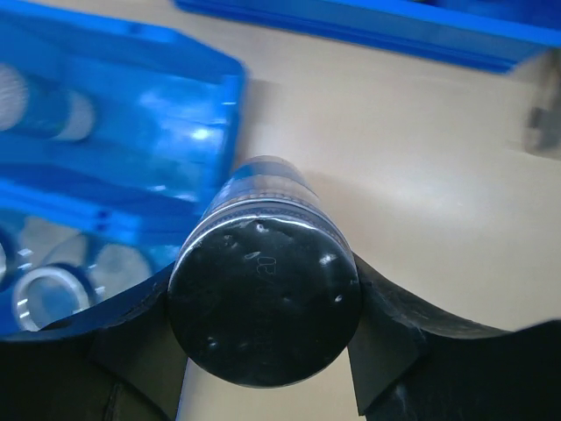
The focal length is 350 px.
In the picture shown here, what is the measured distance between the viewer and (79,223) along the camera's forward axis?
0.264 metres

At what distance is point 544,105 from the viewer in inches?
11.88

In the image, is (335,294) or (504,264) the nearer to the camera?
(335,294)

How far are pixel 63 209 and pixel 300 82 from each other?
0.768ft

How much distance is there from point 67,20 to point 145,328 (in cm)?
26.8

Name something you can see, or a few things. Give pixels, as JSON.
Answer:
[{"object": "black-capped clear bottle", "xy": [262, 303]}]

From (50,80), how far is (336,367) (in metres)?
0.407

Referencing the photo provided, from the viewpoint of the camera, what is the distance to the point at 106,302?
9.3 cm

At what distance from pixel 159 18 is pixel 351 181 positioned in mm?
256

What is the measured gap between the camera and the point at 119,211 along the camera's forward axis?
26.2 cm

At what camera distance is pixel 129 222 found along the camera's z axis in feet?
0.849

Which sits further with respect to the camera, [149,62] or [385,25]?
[149,62]

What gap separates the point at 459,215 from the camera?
0.325 meters

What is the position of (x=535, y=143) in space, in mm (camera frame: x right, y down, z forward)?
(228, -63, 308)

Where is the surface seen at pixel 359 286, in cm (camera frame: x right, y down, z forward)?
(2.3, 2.1, 10.1)

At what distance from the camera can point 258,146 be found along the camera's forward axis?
34.8 cm

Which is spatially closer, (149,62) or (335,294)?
(335,294)

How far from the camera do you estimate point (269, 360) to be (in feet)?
0.333
